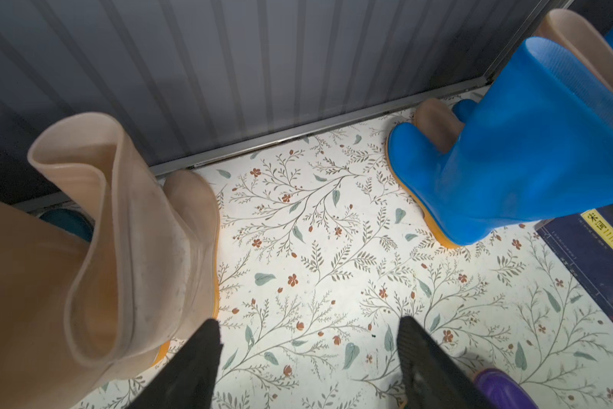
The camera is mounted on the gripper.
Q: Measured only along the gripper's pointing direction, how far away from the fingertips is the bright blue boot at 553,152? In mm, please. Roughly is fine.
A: Approx. 178 mm.
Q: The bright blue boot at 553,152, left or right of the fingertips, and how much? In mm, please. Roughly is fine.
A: Right 245 mm.
